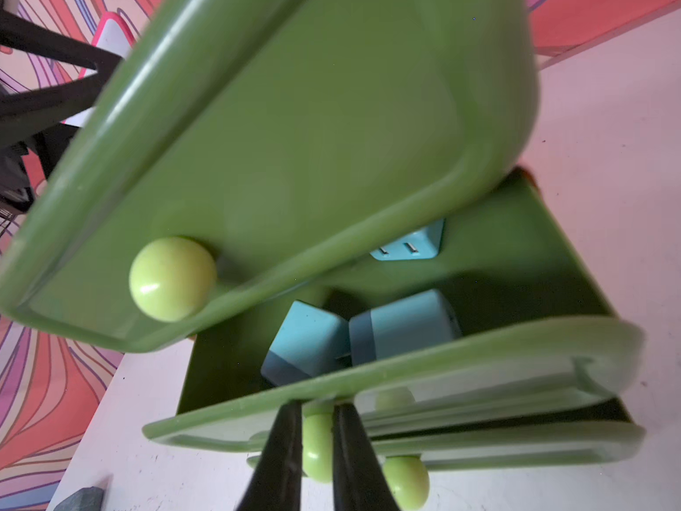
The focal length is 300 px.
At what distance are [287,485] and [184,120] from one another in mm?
78

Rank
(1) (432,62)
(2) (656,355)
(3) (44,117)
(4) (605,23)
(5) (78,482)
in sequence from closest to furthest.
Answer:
(1) (432,62) < (3) (44,117) < (2) (656,355) < (4) (605,23) < (5) (78,482)

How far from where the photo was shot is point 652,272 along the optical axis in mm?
177

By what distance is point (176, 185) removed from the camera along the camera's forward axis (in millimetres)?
71

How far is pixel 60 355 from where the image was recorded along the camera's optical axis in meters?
0.543

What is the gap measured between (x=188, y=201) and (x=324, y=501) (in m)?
0.232

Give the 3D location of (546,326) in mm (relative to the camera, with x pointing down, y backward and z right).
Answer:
(14, -65, 43)

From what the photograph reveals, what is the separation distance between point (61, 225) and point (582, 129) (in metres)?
0.331

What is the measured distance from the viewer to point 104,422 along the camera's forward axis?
1.624ft

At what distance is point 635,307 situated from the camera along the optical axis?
0.174 m

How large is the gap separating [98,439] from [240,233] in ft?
2.035

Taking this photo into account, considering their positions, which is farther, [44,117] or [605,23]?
[605,23]

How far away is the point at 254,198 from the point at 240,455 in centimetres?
29.6

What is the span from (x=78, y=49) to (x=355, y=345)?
20.7 cm

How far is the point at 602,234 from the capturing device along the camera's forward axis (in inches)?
7.91

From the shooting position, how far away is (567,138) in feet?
0.820

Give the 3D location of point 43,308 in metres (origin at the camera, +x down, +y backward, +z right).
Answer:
(0.019, -0.108, -0.114)

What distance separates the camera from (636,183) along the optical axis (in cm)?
20.4

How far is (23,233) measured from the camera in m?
0.083

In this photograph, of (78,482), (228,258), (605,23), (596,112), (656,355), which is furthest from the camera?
(78,482)

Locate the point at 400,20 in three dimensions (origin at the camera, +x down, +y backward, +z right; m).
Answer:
(-0.036, -0.048, 0.010)

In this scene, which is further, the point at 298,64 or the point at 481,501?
the point at 481,501

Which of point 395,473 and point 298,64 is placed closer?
point 298,64
